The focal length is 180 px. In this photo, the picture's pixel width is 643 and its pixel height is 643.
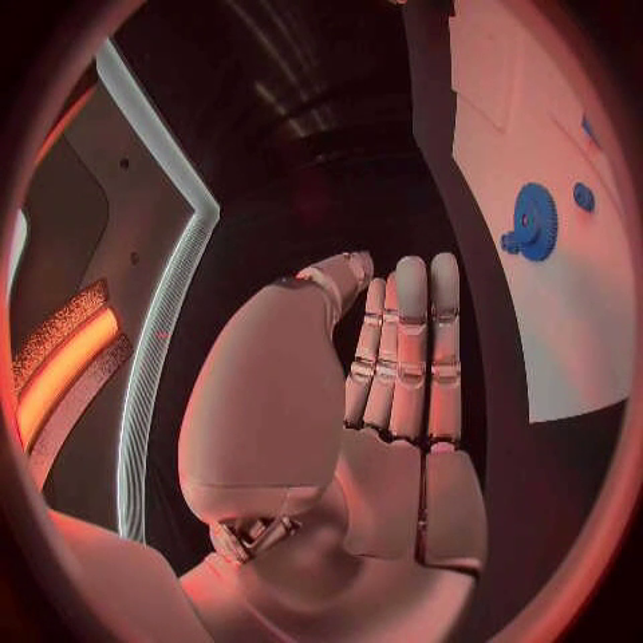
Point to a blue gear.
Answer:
(535, 221)

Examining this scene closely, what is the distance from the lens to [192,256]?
37.95 inches

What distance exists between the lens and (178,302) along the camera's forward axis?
88.0 centimetres
